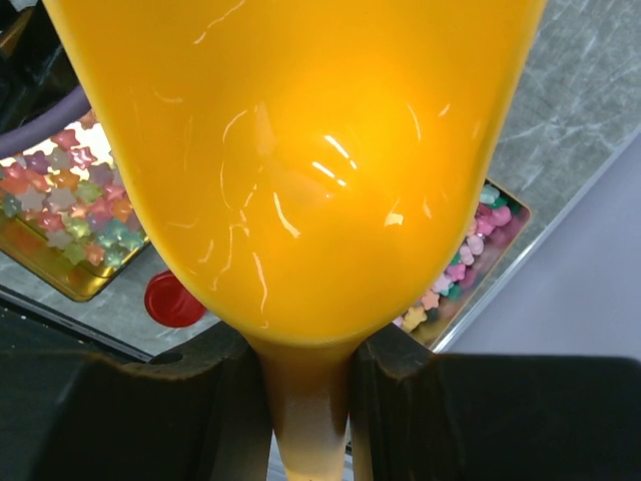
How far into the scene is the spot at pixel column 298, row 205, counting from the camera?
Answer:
6.7 centimeters
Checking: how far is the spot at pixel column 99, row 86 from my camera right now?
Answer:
5.9 centimeters
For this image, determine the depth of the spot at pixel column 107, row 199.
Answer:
35.6 centimeters
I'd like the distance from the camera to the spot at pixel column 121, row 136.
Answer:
6.2 centimeters
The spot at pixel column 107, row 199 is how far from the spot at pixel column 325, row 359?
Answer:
34.5 centimeters
